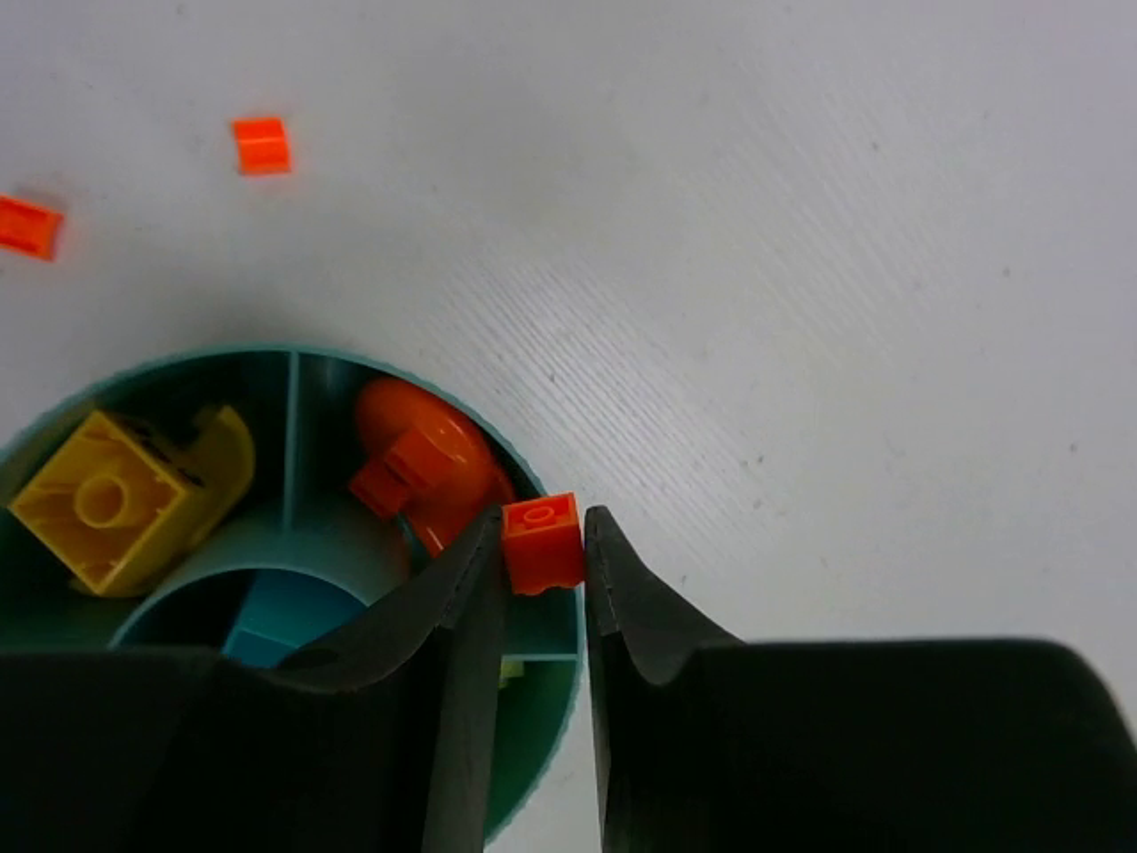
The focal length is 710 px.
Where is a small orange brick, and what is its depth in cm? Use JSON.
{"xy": [542, 550], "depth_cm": 14.0}
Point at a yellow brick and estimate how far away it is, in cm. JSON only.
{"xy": [105, 500], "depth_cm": 16.7}
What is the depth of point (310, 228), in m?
0.245
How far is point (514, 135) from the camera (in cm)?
25.7
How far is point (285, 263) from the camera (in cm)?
24.4
